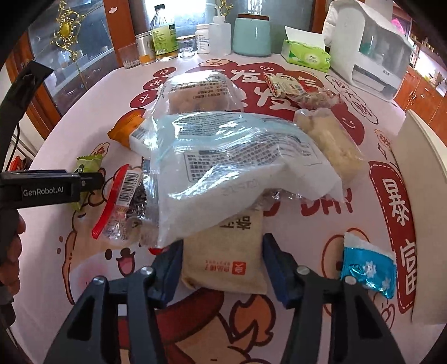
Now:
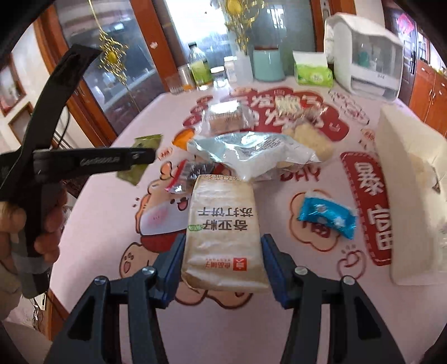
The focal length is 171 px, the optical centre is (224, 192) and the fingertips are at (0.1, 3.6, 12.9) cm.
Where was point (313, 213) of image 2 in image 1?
[362, 278]
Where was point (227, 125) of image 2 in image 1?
[199, 104]
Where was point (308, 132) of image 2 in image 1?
[334, 129]
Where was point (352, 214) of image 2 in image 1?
[393, 262]
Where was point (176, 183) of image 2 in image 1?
[112, 217]
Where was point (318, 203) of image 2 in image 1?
[366, 260]
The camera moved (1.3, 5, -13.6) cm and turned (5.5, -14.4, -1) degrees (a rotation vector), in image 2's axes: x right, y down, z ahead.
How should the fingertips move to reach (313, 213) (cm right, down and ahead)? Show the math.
Match in image 1: (362, 278)
Lens distortion: too large to triangulate
Estimated depth ≈ 18.7 cm
Right of the camera ≈ 10.9 cm
Down from the camera ≈ 2.5 cm
Offset = (right, down, depth) − fingertips = (10.9, 2.5, 18.7) − (0.1, 3.6, 12.9) = (10.8, -1.1, 5.8) cm
Between the fingers? no
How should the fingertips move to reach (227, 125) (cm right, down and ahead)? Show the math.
Match in image 1: (199, 104)
Lens distortion: too large to triangulate
Estimated depth ≈ 32.8 cm
Right of the camera ≈ 0.7 cm
Down from the camera ≈ -13.5 cm
Offset = (right, down, depth) − fingertips = (0.7, -13.5, 32.8) − (0.1, 3.6, 12.9) = (0.6, -17.1, 19.9) cm
Between the fingers? no
